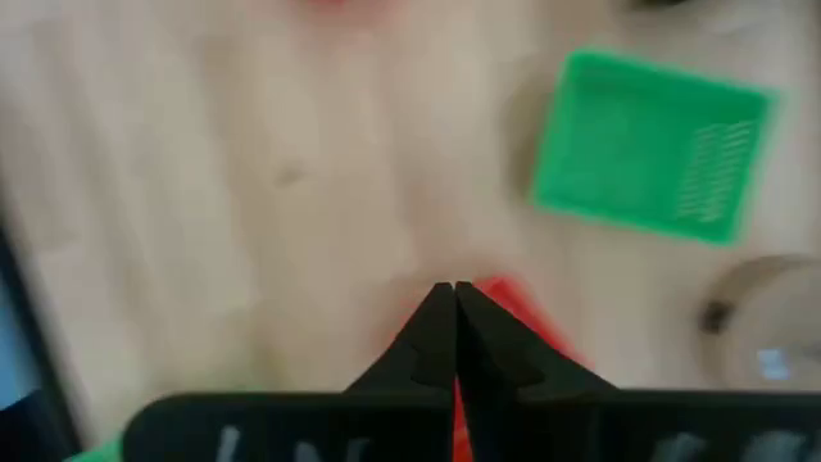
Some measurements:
width of the green basket @ column 654, row 132?
155 mm.
